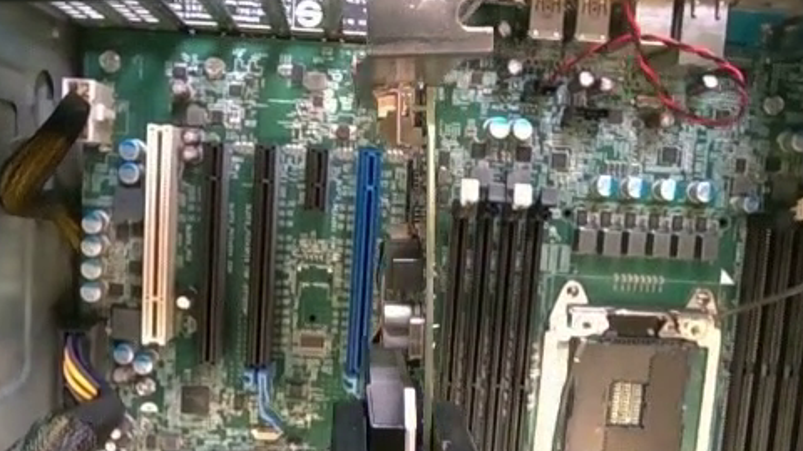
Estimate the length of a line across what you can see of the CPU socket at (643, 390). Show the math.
True size ~ 7.7 cm
Opposite edges: (539, 383), (716, 395)
Size in the image = sqrt((716 - 539)**2 + (395 - 383)**2) = 177 px
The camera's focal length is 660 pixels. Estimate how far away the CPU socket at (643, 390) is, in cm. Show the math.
Distance from the camera = focal length * true size / size in the image = 660 * 7.7 / 177 = 28.7 cm
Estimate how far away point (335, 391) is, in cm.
27.5
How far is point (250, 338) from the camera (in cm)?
26.4
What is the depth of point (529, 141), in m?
0.267
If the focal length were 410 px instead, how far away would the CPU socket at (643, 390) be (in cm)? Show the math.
Distance from the camera = focal length * true size / size in the image = 410 * 7.7 / 177 = 17.8 cm
